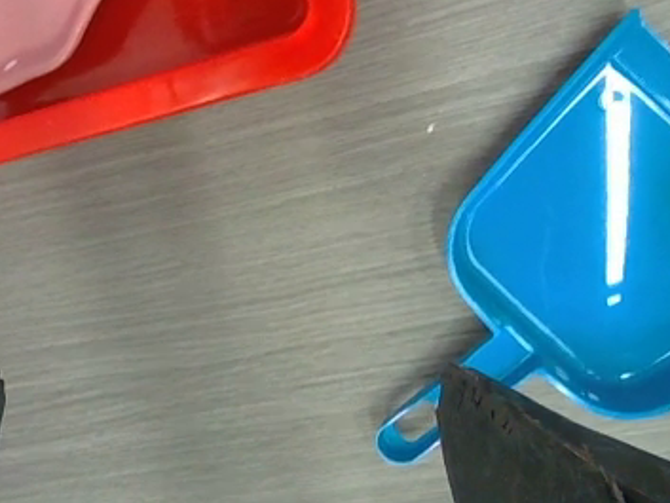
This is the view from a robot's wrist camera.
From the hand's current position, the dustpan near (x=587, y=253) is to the right.
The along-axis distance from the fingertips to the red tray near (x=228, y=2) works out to 20 cm.
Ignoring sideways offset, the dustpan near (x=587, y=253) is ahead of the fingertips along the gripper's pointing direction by 11 cm.
